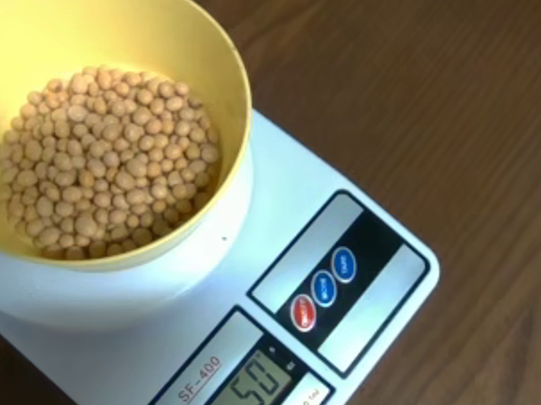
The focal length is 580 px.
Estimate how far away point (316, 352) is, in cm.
24.8
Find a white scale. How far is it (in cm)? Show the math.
Location: (216, 384)
Endpoints: (61, 387), (282, 132)
Span in the image = √((282 - 61)² + (387 - 132)²) = 337 px
Real span ≈ 15.0 cm
Distance = focal length × real span / span in the image = 580 × 15.0 / 337 = 25.8 cm
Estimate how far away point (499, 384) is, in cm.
26.4
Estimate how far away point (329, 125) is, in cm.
30.2
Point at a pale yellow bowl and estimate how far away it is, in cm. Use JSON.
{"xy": [74, 20], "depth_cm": 23.4}
